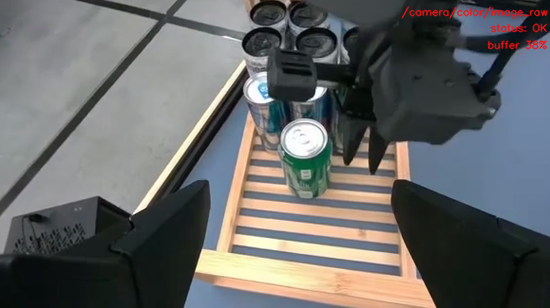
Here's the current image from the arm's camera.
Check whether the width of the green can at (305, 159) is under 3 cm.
no
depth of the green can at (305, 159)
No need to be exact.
35 cm
